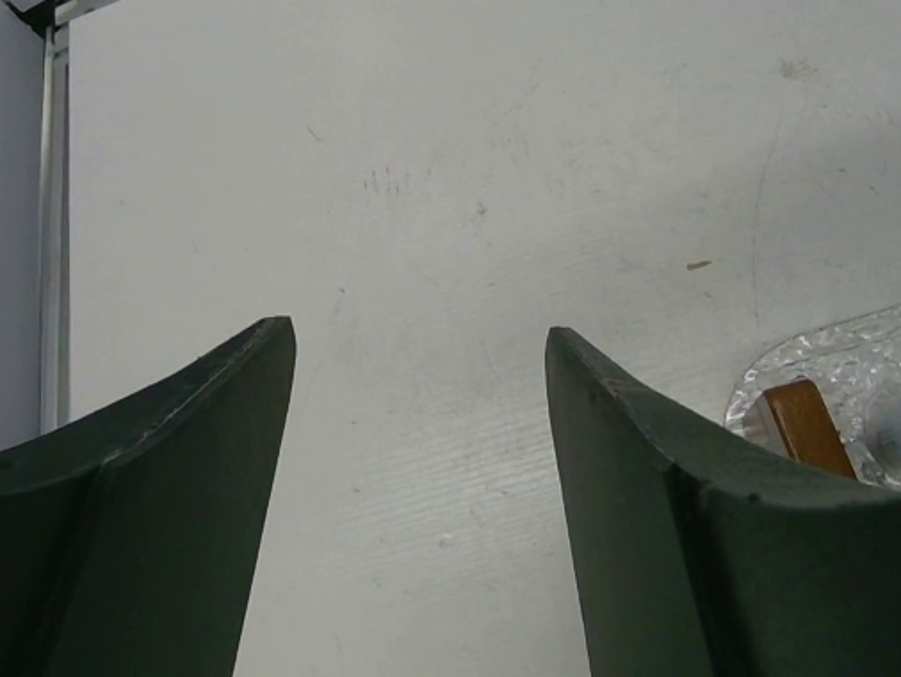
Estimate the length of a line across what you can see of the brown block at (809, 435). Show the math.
Actual size ≈ 1.9 cm
Edges: (786, 446), (833, 425)
Size in the image = sqrt((833 - 786)^2 + (446 - 425)^2) = 51 px
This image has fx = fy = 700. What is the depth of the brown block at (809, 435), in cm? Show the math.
Depth = focal length * actual size / size in the image = 700 * 1.9 / 51 = 26.1 cm
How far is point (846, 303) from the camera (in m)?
0.34
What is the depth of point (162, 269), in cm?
46.1
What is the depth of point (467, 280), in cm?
40.1
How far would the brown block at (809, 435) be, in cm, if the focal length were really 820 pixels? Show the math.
Depth = focal length * actual size / size in the image = 820 * 1.9 / 51 = 30.5 cm
